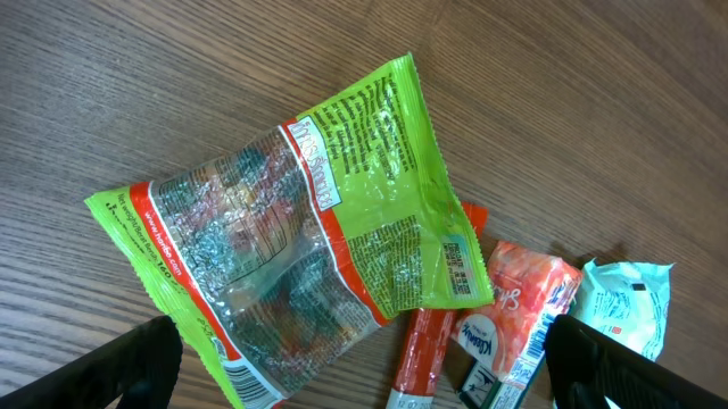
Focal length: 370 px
Looking at the image, is the green packet situated on the gripper's left or right?
left
How far is the white barcode label at <256, 387> in front of your fingers, counting only the direction they point?
0.056 meters
What's the approach distance from the fingertips to the green packet?
0.089 meters
The white barcode label at <256, 387>, relative to the gripper: left side or right side?
left
Self-check: in my camera frame, up or down to aim at the white barcode label at <256, 387>?
down
